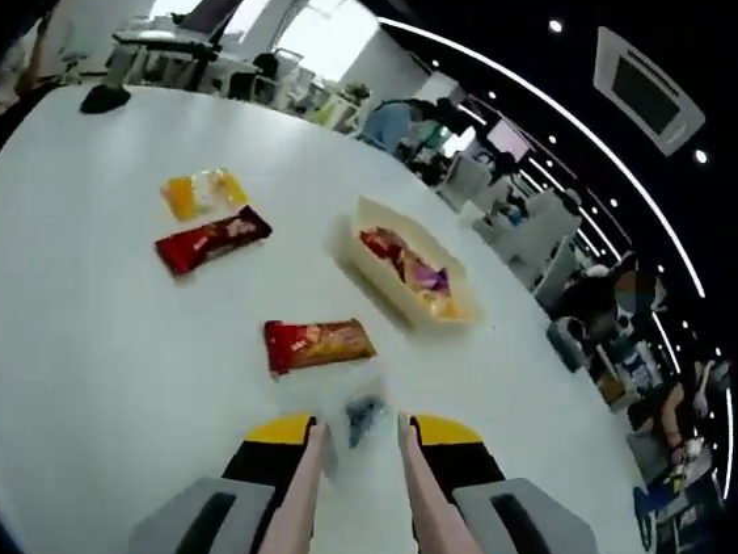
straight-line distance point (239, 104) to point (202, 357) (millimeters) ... 624
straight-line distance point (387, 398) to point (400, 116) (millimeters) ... 2363
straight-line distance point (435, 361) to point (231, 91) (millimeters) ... 2340
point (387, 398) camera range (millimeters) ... 187
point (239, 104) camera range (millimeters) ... 505
